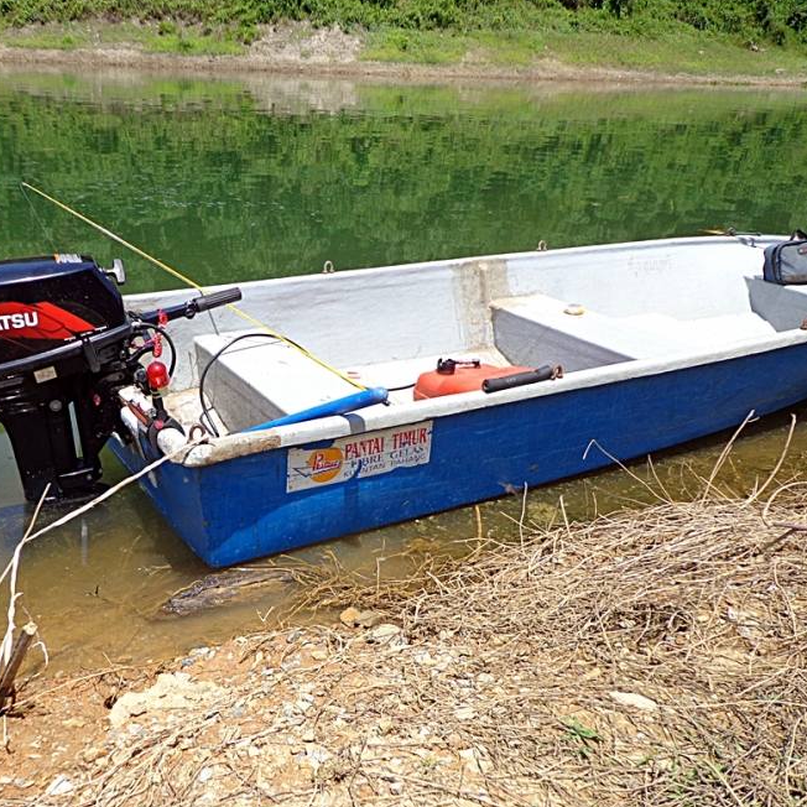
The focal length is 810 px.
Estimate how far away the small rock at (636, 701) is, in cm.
263.3
